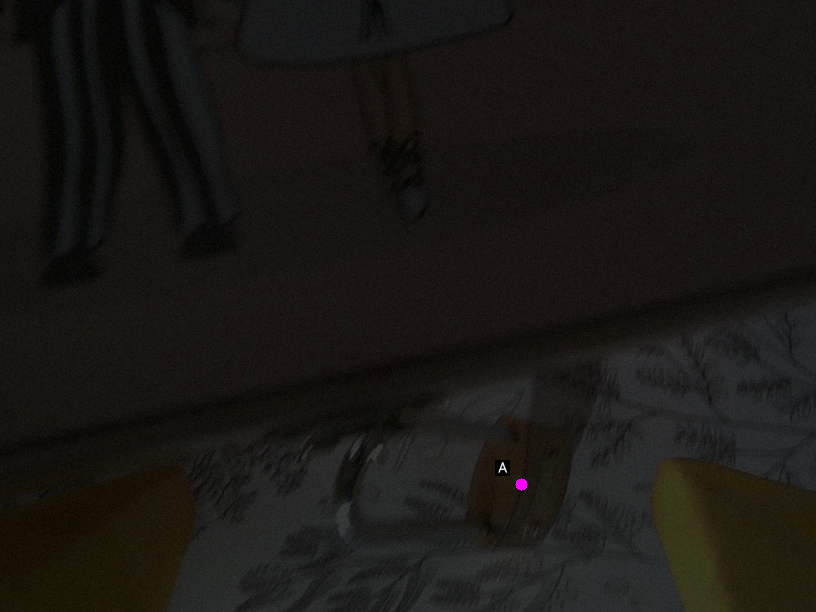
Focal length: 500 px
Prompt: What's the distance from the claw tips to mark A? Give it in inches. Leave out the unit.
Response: 1.3

